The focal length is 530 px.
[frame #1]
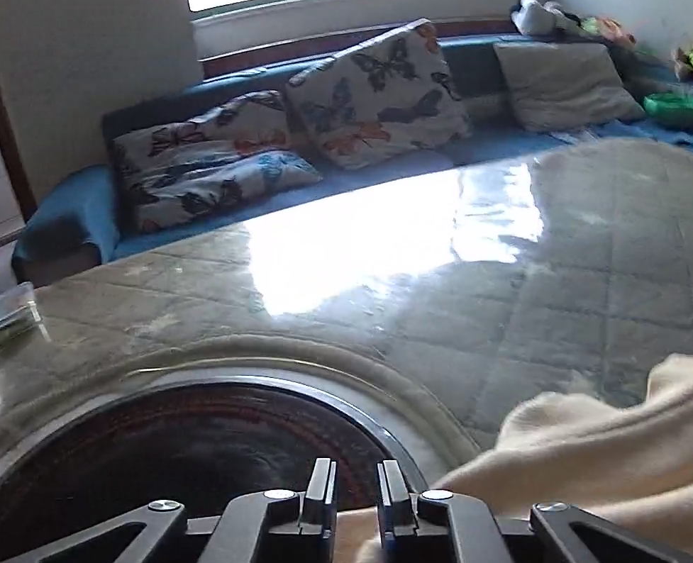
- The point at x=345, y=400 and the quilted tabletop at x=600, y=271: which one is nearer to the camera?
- the point at x=345, y=400
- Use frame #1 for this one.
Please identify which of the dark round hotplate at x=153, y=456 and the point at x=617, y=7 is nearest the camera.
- the dark round hotplate at x=153, y=456
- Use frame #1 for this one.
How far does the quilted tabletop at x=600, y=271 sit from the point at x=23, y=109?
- about 206.1 cm
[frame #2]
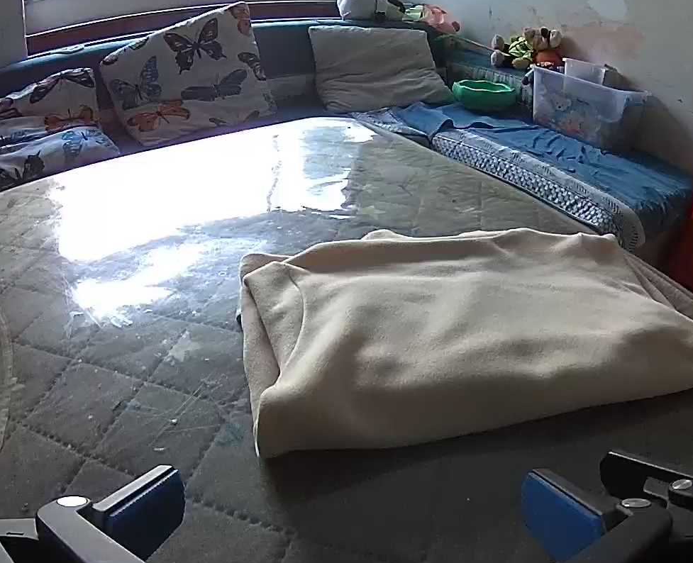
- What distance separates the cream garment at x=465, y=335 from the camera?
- about 25.0 cm
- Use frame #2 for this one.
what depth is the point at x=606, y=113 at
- about 174.0 cm
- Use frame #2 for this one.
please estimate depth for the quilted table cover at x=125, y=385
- about 25.0 cm
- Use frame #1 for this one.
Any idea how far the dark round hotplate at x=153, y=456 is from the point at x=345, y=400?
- about 9.8 cm
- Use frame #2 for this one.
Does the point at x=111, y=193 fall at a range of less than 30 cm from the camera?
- nope
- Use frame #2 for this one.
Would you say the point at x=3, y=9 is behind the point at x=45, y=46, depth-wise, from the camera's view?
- nope
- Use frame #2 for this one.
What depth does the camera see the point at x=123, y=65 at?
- about 172.0 cm
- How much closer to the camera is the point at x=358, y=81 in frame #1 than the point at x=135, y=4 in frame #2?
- 48.3 cm
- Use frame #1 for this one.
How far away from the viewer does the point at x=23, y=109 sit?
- about 168.0 cm
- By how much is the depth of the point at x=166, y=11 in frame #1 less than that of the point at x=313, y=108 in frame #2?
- 37.3 cm
